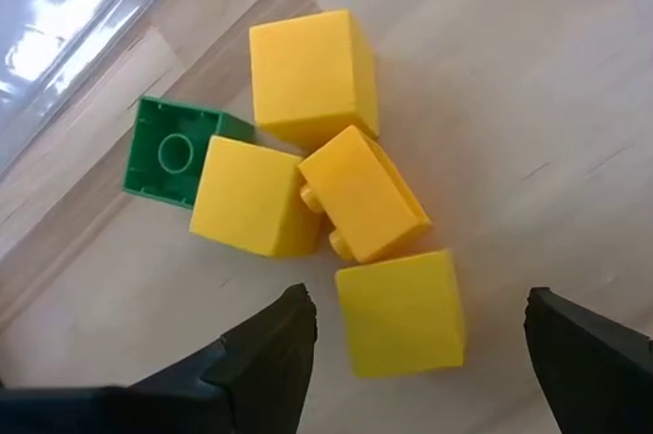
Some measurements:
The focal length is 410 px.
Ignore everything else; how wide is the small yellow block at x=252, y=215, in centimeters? About 3.6cm.
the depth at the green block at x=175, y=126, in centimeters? About 13.4cm.
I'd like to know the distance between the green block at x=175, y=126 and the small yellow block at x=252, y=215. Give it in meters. About 0.047m.
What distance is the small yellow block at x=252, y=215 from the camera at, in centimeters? About 11.6cm.
